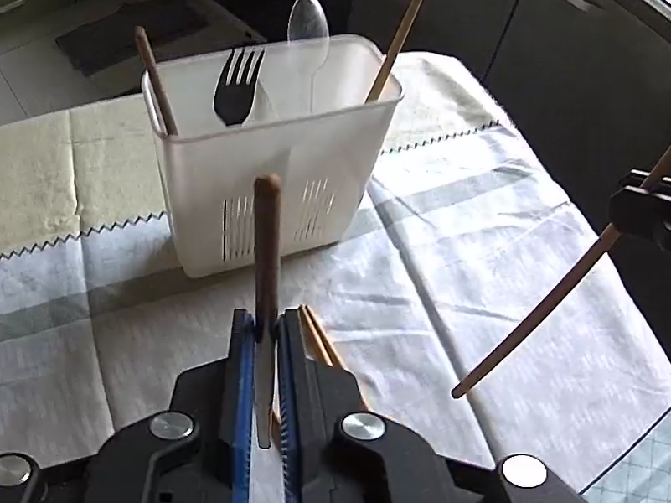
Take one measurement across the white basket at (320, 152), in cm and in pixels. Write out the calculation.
Real span ≈ 13.6 cm
Edge pixels: (161, 173), (388, 127)
Apparent span = sqrt((388 - 161)^2 + (173 - 127)^2) = 232 px
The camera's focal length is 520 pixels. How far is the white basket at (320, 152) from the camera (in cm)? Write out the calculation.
Distance = focal length * real span / apparent span = 520 * 13.6 / 232 = 30.5 cm
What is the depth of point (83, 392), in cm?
32.2
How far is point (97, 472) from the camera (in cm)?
6.7
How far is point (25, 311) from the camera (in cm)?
35.5
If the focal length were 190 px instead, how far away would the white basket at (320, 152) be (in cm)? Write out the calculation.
Distance = focal length * real span / apparent span = 190 * 13.6 / 232 = 11.1 cm
